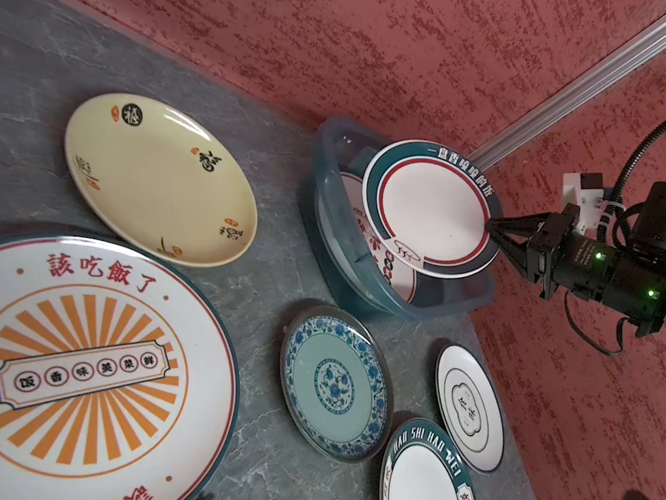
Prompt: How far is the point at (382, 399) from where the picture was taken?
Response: 44.8 cm

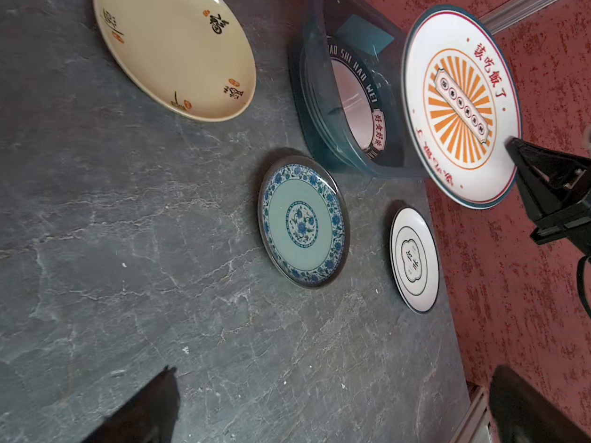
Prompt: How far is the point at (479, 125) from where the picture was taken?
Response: 29.7 cm

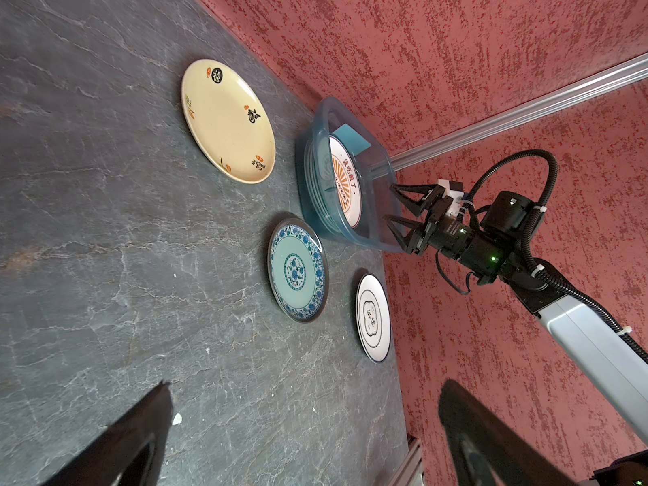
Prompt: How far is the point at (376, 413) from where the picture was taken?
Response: 57.6 cm

